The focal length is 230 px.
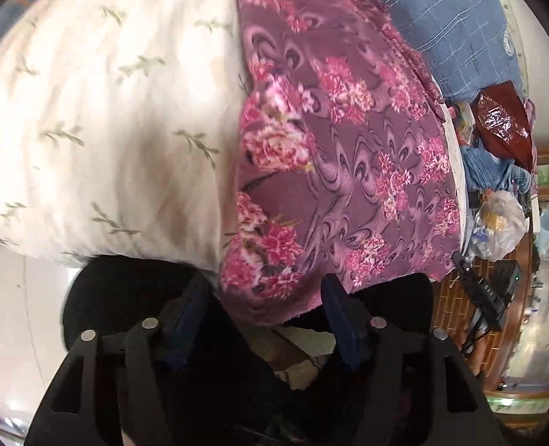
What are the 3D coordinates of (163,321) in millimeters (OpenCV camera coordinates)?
(-40, 36, 70)

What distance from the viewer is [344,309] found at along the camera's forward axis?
8.4 centimetres

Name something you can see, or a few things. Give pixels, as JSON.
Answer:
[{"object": "cream sprigged pillow", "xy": [103, 126]}, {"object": "floral garment", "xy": [349, 170]}]

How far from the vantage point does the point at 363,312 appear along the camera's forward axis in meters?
0.081

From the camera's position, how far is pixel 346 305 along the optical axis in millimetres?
86

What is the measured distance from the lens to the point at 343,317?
0.081 meters

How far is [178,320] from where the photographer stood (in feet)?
0.235

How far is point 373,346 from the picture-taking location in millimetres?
64

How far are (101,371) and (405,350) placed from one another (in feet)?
0.324

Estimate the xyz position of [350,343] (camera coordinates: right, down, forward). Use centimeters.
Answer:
(2.8, 4.4, 7.1)

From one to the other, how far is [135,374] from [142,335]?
0.019 meters

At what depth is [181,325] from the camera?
0.072m

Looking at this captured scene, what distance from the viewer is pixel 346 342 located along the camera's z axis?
73mm
